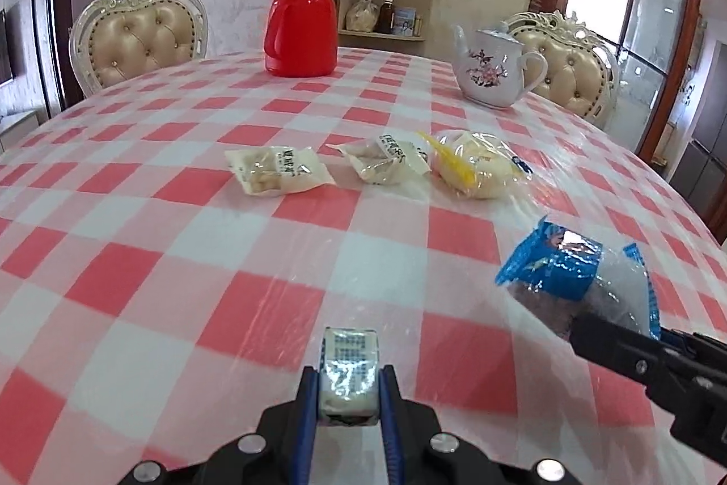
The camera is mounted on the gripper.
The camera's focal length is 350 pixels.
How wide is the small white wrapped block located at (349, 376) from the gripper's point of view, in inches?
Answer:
0.8 inches.
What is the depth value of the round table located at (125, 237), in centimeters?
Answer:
21.7 centimeters.
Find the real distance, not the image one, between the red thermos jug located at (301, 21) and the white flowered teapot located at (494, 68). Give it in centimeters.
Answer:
34.2 centimeters.
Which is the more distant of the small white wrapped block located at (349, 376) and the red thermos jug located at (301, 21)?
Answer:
The red thermos jug.
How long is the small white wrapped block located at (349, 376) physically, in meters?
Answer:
0.036 meters.
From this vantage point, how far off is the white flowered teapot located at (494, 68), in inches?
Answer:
18.6 inches.
